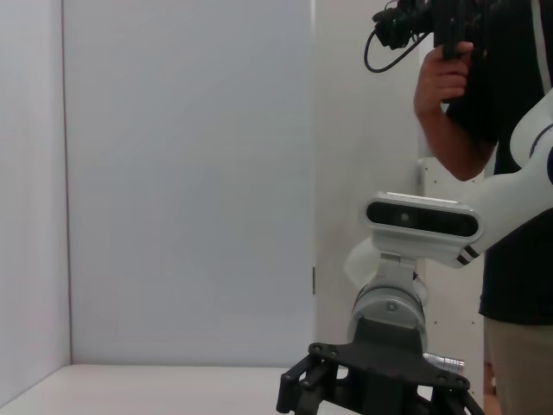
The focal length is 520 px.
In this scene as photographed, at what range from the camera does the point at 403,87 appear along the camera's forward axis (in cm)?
147.9

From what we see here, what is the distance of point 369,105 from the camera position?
1.451 m

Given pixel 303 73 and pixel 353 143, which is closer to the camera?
pixel 303 73

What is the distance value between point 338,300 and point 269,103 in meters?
0.811

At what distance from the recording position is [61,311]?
2.612 feet

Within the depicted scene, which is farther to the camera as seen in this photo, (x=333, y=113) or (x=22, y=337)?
(x=333, y=113)

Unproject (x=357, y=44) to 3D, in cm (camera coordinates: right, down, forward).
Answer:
(23.4, -44.8, 143.4)

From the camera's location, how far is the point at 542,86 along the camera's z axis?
715 millimetres

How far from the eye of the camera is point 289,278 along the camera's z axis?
0.796m

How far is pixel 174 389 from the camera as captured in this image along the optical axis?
724 mm

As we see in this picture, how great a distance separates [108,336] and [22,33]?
17.82 inches

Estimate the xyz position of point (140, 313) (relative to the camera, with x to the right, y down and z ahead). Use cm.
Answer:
(-20.1, 16.0, 81.7)

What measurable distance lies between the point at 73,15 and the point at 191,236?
14.54 inches

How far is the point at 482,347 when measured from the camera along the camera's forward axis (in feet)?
4.916

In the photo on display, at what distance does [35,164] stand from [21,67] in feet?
0.426

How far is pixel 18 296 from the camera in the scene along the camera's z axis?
691mm

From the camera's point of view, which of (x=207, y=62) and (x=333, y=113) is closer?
(x=207, y=62)
